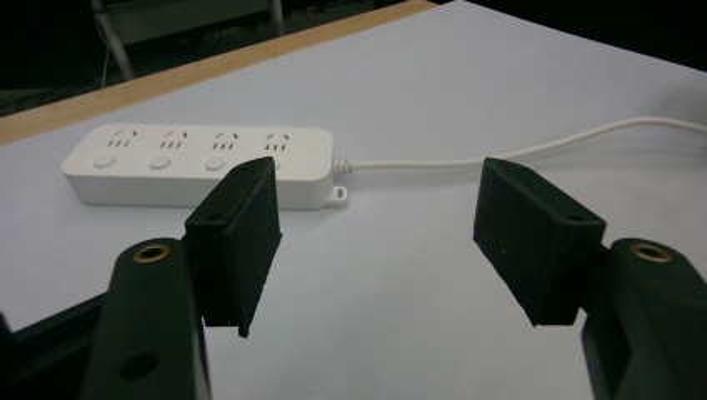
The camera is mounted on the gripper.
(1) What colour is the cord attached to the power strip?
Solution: White
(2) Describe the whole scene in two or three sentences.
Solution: A power strip with a row of sockets and buttons lies on a pale tabletop, its cord running off to the right. Two dark gripper fingers reach in from the bottom corners of the view. The area behind the table is dark, with a metal leg or frame visible at the upper left.
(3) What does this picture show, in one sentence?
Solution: The picture shows an open robot gripper in front of a power strip resting on a table.
(4) please estimate depth for the white power strip near (200, 164)
Roughly is fine. Answer in a sentence.
Solution: The camera is 27 centimeters from the white power strip near (200, 164).
